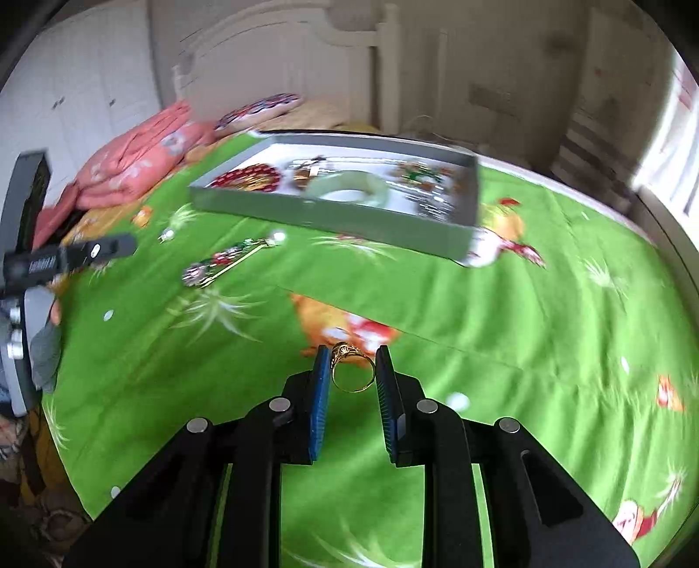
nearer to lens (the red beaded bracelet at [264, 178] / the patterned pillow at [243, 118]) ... The red beaded bracelet
